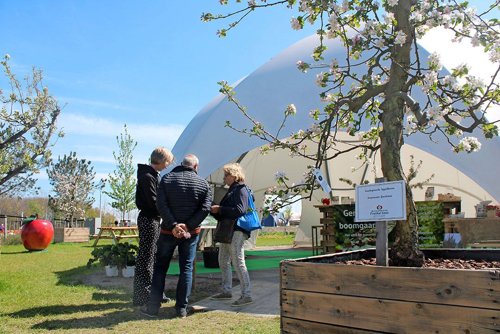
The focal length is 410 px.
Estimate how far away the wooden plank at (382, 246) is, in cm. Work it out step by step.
Opposite edges: (381, 221), (382, 266)
Real size: about 26.8 cm
Size in the image = sqrt((382 - 381)^2 + (266 - 221)^2) = 45 px
Depth = focal length * real size / size in the image = 410 * 26.8 / 45 = 244.2 cm
